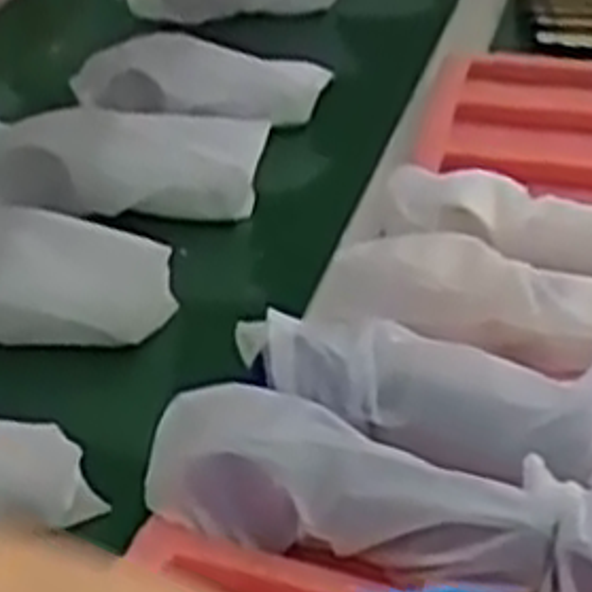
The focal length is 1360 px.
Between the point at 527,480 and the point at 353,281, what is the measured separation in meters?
0.181

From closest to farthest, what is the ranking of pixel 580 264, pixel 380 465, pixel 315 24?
pixel 380 465 → pixel 580 264 → pixel 315 24

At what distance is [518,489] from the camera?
1.755 ft

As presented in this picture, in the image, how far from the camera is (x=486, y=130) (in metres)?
0.967

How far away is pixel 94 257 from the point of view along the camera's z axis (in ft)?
2.366

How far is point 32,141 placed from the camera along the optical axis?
0.862 metres

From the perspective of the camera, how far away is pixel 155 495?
1.909 ft

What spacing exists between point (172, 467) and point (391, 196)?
0.876ft

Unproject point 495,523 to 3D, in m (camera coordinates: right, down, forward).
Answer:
(0.078, 0.089, 0.530)

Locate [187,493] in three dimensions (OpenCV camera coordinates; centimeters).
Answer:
(-4.6, 8.3, 56.9)

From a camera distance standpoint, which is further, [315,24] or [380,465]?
[315,24]

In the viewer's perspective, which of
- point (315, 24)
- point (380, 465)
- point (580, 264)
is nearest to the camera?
point (380, 465)

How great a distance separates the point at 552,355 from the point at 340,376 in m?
0.151

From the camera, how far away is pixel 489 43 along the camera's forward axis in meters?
1.119

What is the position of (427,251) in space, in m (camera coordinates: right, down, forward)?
(0.068, -0.022, 0.712)

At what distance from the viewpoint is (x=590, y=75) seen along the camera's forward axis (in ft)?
3.535

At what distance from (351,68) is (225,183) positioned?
1.286 ft

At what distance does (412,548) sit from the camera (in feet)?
1.793

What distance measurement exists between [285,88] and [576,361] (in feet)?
1.280

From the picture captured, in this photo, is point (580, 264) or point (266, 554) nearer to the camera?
point (266, 554)

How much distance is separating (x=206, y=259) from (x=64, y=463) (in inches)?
12.20

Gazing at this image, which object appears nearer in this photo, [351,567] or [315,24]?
[351,567]

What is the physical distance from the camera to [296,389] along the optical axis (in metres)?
0.601
